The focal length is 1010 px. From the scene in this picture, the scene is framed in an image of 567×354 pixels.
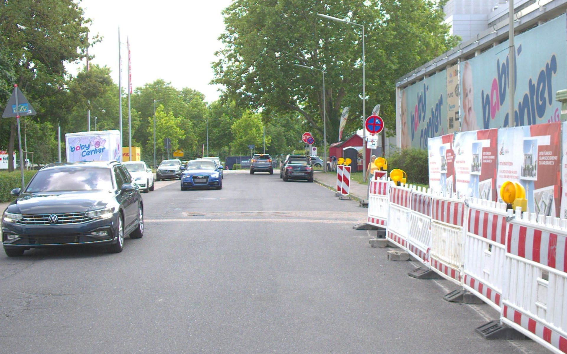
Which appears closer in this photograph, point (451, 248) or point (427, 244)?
point (451, 248)

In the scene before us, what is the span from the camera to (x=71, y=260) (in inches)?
598

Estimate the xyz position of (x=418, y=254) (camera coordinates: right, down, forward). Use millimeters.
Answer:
(2042, 1203, 15062)

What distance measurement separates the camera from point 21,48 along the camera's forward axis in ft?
215

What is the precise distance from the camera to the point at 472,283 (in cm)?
1084

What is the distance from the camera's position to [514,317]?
8649 millimetres

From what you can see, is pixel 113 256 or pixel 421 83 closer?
pixel 113 256

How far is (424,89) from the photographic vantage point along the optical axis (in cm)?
7012

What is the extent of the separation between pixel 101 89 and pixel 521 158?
60.0 metres

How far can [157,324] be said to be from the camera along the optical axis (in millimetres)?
9227

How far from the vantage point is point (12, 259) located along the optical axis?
1564 centimetres

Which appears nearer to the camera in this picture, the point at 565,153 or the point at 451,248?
the point at 451,248

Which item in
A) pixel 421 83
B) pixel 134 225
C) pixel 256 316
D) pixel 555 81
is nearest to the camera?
pixel 256 316

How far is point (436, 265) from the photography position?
13.1 m

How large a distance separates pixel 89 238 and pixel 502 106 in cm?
3455

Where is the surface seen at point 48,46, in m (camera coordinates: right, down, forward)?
(-17.41, -9.44, 75.54)

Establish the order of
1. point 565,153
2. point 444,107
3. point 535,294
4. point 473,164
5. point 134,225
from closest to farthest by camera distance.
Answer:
point 535,294
point 565,153
point 134,225
point 473,164
point 444,107

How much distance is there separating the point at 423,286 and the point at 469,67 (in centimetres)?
4390

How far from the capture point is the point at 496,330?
29.0 ft

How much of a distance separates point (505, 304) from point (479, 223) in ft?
5.41

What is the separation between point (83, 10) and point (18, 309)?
2059 inches

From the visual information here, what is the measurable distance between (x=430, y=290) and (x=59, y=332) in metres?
4.85

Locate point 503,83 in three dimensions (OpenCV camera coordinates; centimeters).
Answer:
(1034, -417, 4728)
